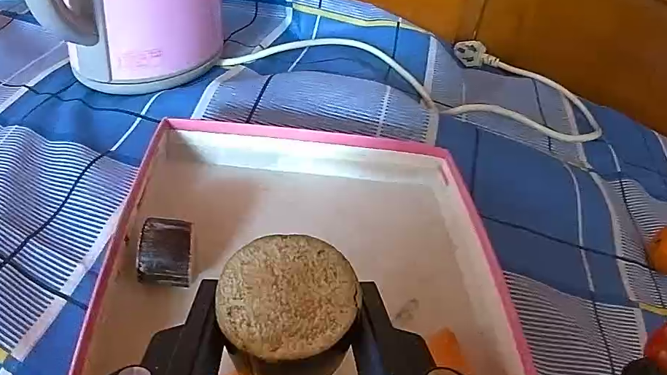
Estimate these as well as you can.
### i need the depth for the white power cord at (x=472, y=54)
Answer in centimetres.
47.0

